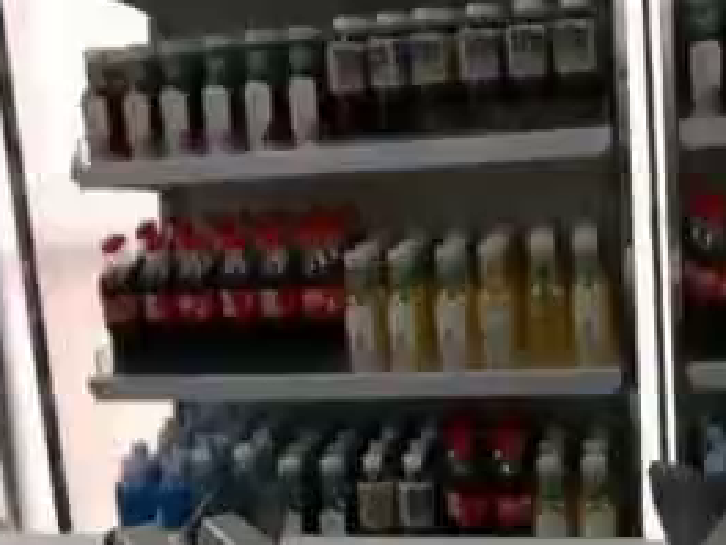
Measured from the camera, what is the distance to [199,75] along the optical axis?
1.531 meters

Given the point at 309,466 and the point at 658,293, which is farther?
the point at 309,466

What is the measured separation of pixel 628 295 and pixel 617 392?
0.174 metres

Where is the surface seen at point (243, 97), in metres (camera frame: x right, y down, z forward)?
(-0.187, -0.278, 1.496)

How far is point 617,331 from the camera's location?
1.325 metres

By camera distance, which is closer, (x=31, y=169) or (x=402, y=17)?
(x=402, y=17)

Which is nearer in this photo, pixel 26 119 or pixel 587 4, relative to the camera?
pixel 587 4

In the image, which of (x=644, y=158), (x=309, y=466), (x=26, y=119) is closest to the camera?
(x=644, y=158)

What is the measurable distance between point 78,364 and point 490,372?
128.2 centimetres

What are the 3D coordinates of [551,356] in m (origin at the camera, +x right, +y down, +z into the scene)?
(0.290, 0.128, 1.370)

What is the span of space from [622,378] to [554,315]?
139mm

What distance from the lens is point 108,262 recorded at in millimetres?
1570

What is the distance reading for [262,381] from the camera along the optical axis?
1461 mm

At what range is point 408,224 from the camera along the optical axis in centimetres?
172.9

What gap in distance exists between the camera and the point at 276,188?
1.779 meters

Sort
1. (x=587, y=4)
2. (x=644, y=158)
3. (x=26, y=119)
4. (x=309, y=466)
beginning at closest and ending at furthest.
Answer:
(x=644, y=158), (x=587, y=4), (x=309, y=466), (x=26, y=119)

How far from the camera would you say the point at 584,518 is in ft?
4.472

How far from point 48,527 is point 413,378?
140.0cm

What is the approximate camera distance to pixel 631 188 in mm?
1171

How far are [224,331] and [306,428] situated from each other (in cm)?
25.6

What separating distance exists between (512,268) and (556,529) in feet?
1.333

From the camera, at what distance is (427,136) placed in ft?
4.621

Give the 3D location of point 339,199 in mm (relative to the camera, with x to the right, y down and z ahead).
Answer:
(-40, -137, 1756)
